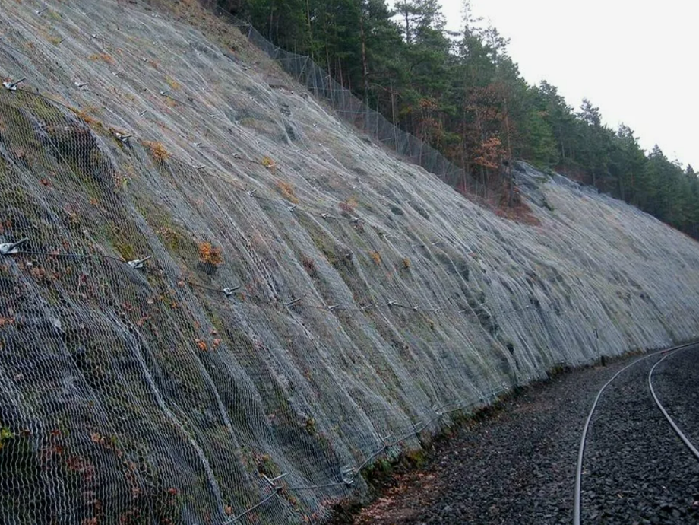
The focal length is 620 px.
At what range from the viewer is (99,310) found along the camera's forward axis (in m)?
6.60

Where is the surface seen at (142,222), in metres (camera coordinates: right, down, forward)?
(-2.84, -0.55, 8.51)

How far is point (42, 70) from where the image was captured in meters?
11.4

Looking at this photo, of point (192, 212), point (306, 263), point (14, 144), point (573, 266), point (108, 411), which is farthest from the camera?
point (573, 266)

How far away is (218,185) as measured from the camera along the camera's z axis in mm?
11712

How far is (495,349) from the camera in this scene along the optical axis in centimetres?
1884

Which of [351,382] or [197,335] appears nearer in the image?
[197,335]

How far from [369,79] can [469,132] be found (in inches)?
375

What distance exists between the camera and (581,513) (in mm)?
7310

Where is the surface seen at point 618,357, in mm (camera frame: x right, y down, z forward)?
(13276, 4715, 30848)

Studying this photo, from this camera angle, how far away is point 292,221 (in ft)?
43.6

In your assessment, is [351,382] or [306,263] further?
[306,263]

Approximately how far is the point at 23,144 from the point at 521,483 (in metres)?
8.07

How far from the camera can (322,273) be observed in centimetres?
1257

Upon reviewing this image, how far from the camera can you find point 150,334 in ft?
23.0

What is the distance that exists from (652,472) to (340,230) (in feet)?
28.4

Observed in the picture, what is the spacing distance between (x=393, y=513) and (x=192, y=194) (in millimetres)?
5999

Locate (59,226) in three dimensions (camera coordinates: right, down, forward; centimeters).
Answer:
(-328, -41, 703)

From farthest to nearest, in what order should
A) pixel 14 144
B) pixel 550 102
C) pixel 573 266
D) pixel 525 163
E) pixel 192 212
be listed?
1. pixel 550 102
2. pixel 525 163
3. pixel 573 266
4. pixel 192 212
5. pixel 14 144

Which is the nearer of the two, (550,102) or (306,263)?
(306,263)

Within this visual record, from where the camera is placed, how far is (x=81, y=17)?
1911 centimetres

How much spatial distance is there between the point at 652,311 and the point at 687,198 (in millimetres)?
42582

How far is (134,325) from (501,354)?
46.1 feet
